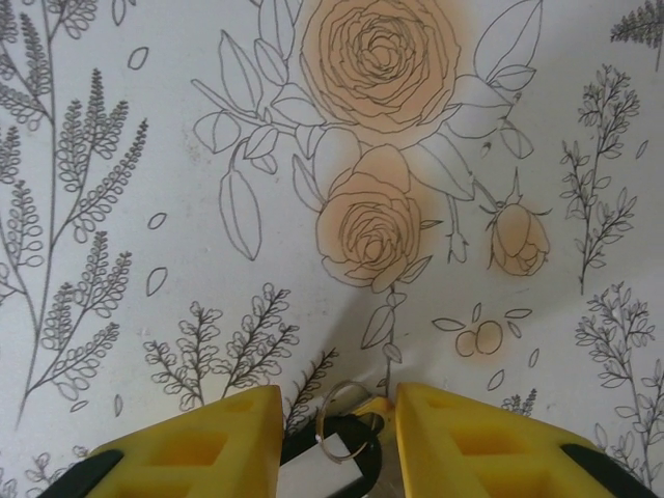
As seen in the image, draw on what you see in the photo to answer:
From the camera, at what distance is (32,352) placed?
85mm

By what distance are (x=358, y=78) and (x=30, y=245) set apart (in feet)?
0.262

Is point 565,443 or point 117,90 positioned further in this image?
point 117,90

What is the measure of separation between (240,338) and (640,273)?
0.109 m

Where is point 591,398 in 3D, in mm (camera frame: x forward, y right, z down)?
(112, 72, 42)

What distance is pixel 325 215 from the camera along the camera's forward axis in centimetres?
9.5

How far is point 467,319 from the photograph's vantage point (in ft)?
0.338

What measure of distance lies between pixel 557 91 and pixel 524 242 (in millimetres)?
39

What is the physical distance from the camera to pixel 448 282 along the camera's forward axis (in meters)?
0.101

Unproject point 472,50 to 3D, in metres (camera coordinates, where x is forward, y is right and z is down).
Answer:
(0.098, 0.034, -0.048)

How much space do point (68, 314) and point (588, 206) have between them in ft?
0.424

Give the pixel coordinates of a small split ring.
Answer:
(344, 420)

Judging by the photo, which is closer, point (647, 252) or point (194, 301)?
point (194, 301)

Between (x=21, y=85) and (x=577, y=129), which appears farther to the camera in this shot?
(x=577, y=129)

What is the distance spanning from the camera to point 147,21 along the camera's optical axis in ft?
0.278

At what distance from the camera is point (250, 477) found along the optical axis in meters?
0.062

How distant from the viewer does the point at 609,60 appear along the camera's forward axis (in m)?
0.105

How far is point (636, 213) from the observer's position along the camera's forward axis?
4.33 inches
